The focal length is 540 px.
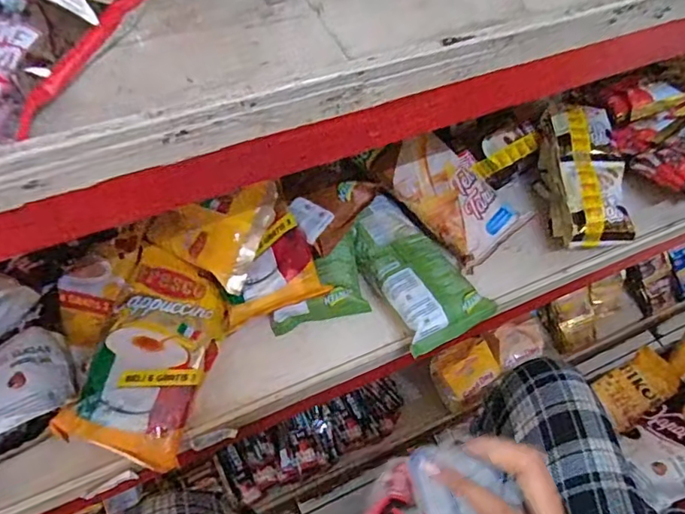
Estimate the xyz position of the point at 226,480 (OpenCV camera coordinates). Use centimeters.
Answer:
(-19.5, 38.7, 92.1)

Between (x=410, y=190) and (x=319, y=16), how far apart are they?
0.367m

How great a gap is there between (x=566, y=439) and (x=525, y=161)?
44.8 cm

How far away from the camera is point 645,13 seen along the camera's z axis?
37.5cm

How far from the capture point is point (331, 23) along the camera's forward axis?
359 millimetres

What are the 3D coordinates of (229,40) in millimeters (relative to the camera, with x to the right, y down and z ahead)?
(-66, -130, 349)

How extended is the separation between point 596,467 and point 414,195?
1.287 ft

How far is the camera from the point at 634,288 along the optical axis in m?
1.140

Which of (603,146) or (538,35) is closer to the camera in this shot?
(538,35)

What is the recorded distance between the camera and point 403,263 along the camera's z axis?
26.17 inches

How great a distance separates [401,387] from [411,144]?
52.6 centimetres

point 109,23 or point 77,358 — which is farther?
point 77,358

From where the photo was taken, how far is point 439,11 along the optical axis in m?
0.369

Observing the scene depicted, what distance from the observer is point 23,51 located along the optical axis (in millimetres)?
302

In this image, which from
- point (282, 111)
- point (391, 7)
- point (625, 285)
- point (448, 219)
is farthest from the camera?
point (625, 285)

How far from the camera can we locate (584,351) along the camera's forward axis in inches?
42.86

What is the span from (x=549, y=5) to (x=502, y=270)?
0.432 metres

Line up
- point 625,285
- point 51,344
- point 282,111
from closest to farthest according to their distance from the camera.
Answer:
1. point 282,111
2. point 51,344
3. point 625,285

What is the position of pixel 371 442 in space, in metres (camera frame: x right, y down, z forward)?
(0.058, 0.350, 0.984)

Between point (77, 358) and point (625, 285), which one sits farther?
point (625, 285)

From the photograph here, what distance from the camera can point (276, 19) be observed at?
361 millimetres

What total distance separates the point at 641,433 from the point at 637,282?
586 mm

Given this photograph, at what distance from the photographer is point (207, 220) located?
62.1 cm
